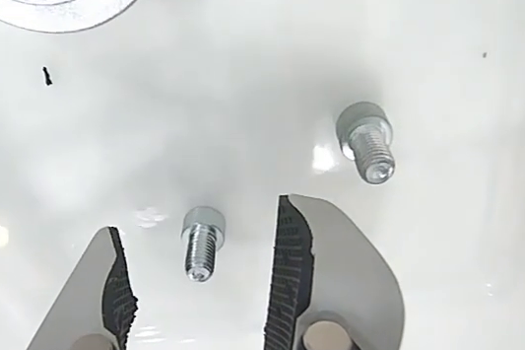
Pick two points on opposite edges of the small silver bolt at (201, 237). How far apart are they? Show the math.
True span ≈ 2.2 cm
Edge pixels: (199, 282), (204, 207)
Apparent span = sqrt((204 - 199)^2 + (282 - 207)^2) = 75 px
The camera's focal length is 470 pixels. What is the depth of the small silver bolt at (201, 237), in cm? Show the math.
Distance from the camera = focal length * true span / apparent span = 470 * 2.2 / 75 = 13.8 cm
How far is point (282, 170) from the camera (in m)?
0.125
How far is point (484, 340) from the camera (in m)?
0.171
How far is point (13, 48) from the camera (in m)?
0.107
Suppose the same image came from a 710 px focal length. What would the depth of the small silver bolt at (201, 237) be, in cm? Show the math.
Distance from the camera = focal length * true span / apparent span = 710 * 2.2 / 75 = 20.8 cm
